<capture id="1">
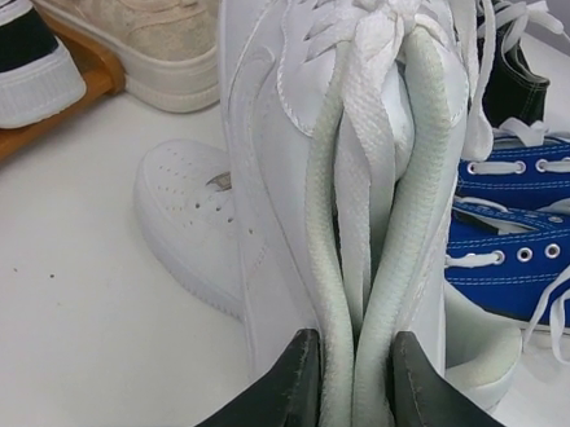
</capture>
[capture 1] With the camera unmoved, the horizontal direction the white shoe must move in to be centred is right.
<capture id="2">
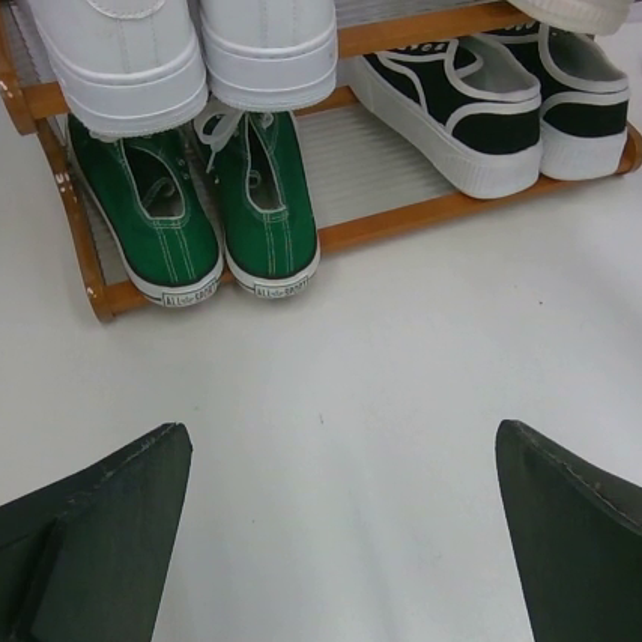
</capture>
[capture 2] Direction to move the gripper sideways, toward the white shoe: right.
